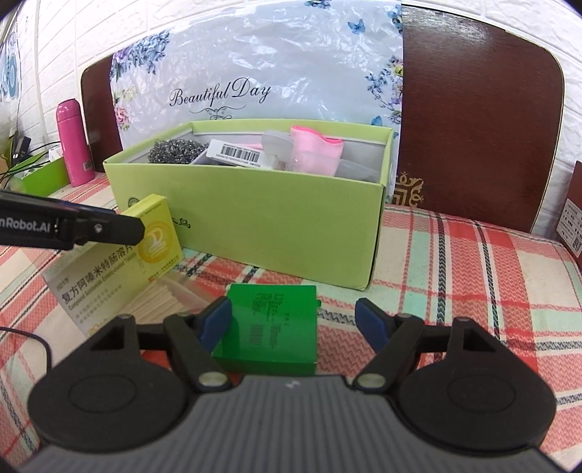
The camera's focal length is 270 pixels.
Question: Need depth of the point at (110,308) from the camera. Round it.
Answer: 17 cm

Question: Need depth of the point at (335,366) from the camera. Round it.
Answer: 15 cm

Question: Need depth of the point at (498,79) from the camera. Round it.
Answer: 19 cm

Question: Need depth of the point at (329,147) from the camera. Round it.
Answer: 29 cm

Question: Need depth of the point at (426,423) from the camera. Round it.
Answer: 4 cm

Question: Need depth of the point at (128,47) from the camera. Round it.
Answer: 32 cm

